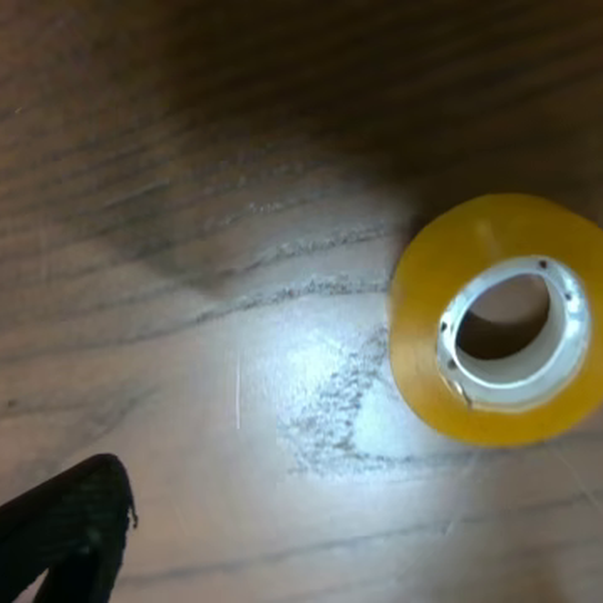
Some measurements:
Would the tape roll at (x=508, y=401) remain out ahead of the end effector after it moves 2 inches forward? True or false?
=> false
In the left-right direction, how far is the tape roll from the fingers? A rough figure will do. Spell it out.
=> one inch to the right
